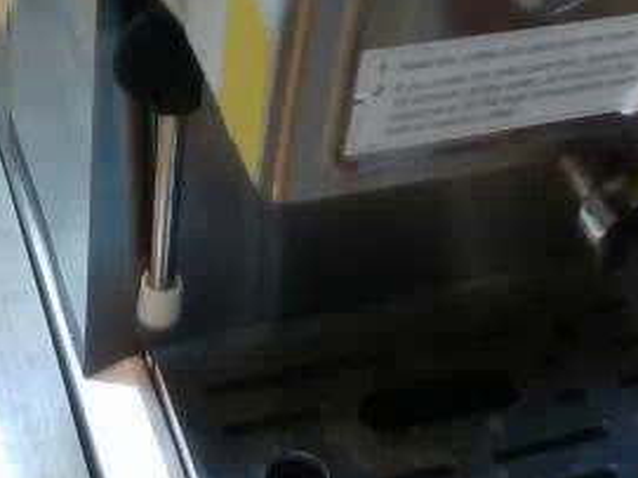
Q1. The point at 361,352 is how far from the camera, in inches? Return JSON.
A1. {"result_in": 18.4}

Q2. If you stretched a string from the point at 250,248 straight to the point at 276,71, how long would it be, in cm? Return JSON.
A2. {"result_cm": 19.2}

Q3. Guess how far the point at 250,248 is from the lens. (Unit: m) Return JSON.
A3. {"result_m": 0.435}

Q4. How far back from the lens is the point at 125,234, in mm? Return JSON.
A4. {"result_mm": 417}

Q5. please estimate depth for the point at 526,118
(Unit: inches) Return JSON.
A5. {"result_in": 10.7}

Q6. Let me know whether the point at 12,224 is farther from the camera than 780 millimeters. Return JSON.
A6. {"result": false}

